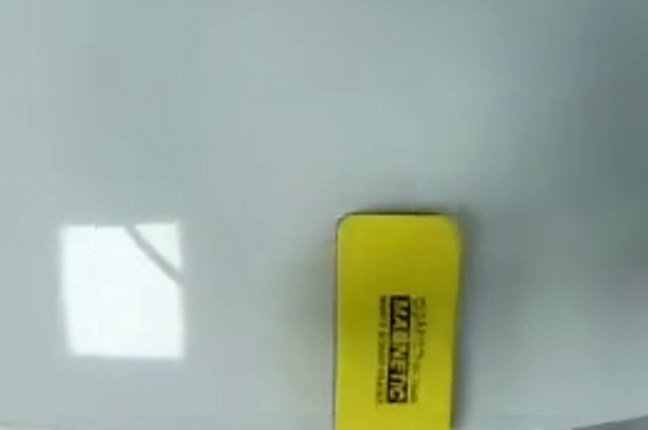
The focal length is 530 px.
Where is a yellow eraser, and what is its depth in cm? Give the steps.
Pixel: (399, 263)
Edge pixels: (336, 342), (454, 342)
Size in pixels = 454 - 336 = 118 px
Real size: about 4.8 cm
Distance from the camera = focal length * real size / size in pixels = 530 * 4.8 / 118 = 21.6 cm
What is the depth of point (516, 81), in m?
0.231
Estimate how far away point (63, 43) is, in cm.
22.6
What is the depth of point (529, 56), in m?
0.231
